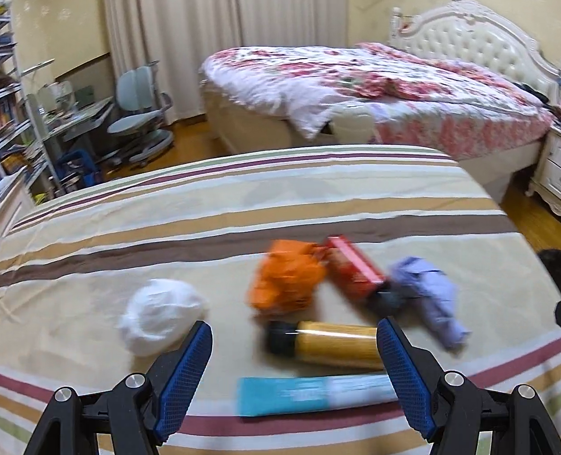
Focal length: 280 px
Could you tell me how far apart the point at (265,190) and the crumpled orange plastic bag at (286,279) really are? Tell me briefly.
Answer: Roughly 15.6 cm in a straight line.
Which is nearest the camera out of the crumpled orange plastic bag at (286,279) and the point at (119,49)? Answer in a sentence.
Answer: The crumpled orange plastic bag at (286,279) is closer.
Give me the depth of the point at (238,59). Answer in a sentence.
Answer: That's 150.5 cm.
Need to know the nearer one: the point at (265,190) or the point at (479,74). Tell me briefly.
Answer: Closer: the point at (265,190)
farther from camera: the point at (408,413) than the point at (404,99)?
Answer: no
For this image, determine the depth of the point at (223,127). Tell me briefly.
Answer: Close to 175.6 cm.
How much distance lies between the point at (408,413) and the point at (238,59), point to point? Tell me briefly.
Answer: 186.1 cm or so.
